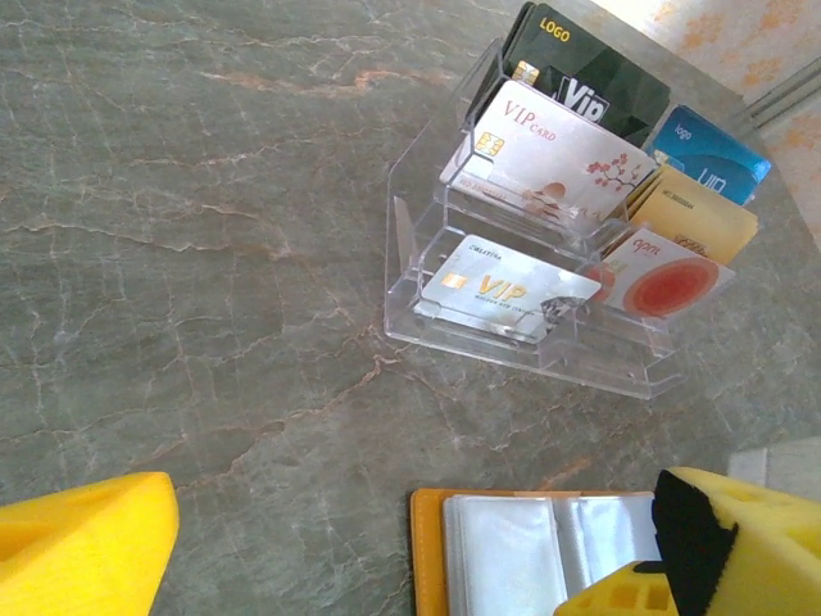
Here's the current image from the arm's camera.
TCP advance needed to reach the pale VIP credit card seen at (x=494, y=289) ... 16.0 cm.
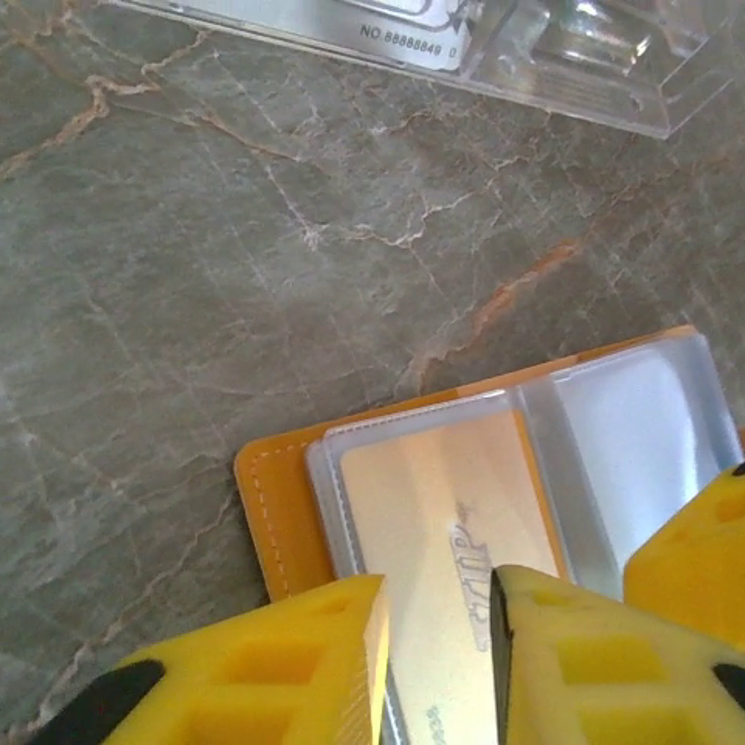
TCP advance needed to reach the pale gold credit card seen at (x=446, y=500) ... 4.6 cm.
